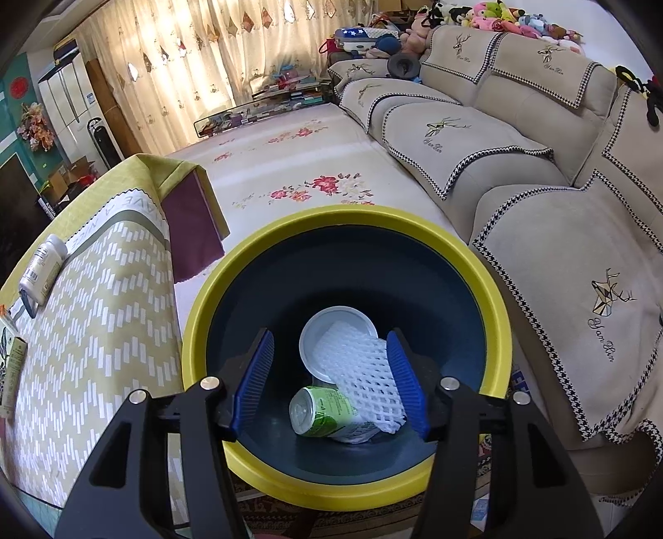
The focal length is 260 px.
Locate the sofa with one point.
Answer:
(560, 269)

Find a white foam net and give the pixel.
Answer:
(361, 373)

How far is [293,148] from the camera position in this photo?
138.1cm

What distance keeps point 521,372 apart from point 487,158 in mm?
644

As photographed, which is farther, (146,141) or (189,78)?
(146,141)

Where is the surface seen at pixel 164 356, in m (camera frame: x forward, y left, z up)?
(0.158, 0.127, -0.065)

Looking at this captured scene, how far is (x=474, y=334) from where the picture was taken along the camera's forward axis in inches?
6.53

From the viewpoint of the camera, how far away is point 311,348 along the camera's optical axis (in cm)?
28.7

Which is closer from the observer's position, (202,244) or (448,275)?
(448,275)

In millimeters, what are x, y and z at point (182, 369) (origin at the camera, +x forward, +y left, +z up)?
(149, 103, -69)

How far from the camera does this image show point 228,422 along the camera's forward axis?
0.061 m

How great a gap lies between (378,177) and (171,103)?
2.341 meters

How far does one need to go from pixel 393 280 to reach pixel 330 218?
0.087 meters

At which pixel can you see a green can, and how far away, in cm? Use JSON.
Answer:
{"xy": [320, 411], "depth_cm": 22.6}

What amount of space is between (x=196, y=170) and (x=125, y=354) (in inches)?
14.81

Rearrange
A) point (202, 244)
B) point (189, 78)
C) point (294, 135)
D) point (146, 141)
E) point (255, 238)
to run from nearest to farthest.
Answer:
1. point (255, 238)
2. point (202, 244)
3. point (294, 135)
4. point (189, 78)
5. point (146, 141)

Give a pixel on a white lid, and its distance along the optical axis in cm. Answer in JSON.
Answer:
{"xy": [320, 332], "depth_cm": 29.1}

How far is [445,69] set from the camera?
43.91 inches

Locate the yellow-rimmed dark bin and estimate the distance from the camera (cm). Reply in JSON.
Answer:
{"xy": [199, 324], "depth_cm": 17.4}

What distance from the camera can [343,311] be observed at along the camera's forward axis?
0.955 feet

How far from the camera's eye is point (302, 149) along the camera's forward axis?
1359mm

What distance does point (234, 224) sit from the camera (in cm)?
100.3
